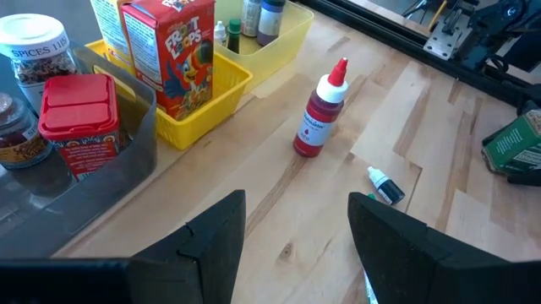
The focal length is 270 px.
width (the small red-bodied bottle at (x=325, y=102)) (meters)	0.033
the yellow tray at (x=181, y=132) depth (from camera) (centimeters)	25.6
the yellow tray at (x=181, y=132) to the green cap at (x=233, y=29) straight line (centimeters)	17.7
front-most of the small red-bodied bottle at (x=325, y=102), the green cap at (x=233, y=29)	small red-bodied bottle
